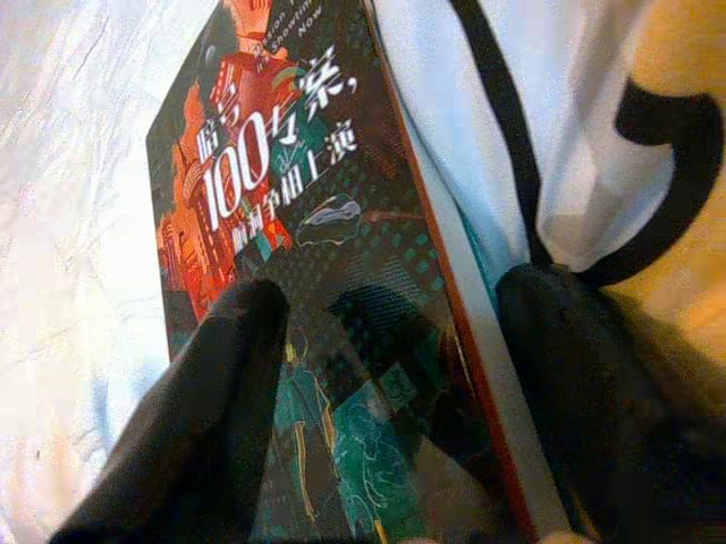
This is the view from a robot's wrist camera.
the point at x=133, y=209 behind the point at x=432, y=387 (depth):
14 cm
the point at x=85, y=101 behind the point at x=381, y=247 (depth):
21 cm
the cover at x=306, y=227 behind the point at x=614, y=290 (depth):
4 cm
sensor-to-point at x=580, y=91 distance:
8 cm
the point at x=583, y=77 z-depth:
8 cm
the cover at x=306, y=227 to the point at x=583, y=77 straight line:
8 cm
